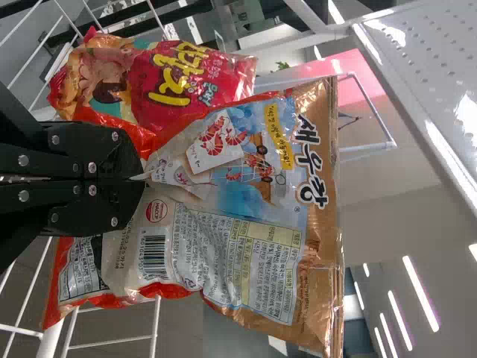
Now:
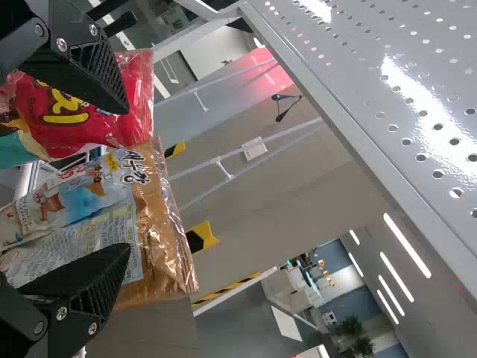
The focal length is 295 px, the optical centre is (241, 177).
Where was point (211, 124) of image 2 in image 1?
hidden
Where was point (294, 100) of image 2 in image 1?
[349, 120]
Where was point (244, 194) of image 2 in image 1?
hidden
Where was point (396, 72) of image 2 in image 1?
out of view
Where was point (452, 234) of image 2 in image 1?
out of view
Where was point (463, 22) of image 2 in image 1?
out of view
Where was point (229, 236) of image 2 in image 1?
hidden
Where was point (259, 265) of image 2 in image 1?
hidden
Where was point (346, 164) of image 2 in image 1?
[387, 197]
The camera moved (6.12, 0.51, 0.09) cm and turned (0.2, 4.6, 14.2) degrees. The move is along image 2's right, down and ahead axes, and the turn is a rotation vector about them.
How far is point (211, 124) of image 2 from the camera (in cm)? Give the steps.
Same point in image 1: hidden, so can't triangulate
Estimated depth ≈ 180.5 cm
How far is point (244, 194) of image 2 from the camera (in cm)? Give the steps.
Same point in image 1: hidden, so can't triangulate
Estimated depth ≈ 145.9 cm
